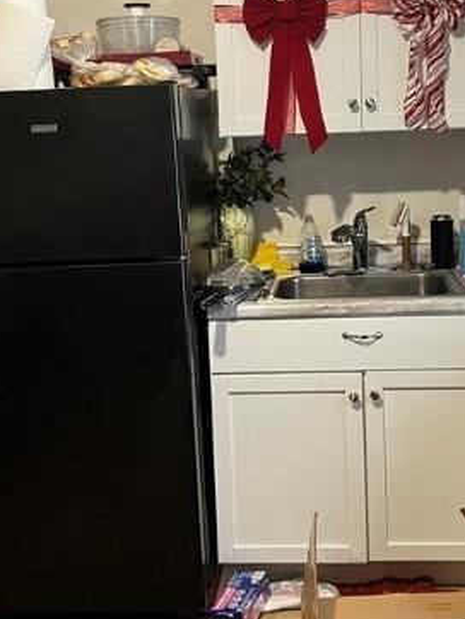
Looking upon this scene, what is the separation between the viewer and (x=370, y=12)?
2.78 m

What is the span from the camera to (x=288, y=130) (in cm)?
286

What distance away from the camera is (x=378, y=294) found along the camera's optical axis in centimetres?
308

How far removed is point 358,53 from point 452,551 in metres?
1.47

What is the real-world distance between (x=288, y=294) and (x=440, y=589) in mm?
986

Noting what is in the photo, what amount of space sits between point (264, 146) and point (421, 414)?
1.05 meters

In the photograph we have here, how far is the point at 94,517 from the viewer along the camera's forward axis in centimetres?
274

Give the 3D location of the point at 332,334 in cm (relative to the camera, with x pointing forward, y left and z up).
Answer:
(271, -28, -7)

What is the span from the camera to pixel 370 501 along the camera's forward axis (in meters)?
2.79

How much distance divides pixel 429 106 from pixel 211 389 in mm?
1045

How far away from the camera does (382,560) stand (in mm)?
2819

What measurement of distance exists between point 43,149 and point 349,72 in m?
0.93

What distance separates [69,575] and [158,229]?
3.30 ft

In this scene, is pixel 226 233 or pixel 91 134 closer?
pixel 91 134

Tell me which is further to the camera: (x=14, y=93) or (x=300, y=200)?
(x=300, y=200)

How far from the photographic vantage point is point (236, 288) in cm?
287

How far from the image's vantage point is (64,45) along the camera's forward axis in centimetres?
290

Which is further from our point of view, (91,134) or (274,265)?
(274,265)

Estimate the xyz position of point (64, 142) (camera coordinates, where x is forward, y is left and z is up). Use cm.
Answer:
(253, 44, 44)

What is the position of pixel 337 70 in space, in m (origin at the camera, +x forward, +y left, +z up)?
(2.83, -0.31, 0.71)

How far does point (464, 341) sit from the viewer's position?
266cm
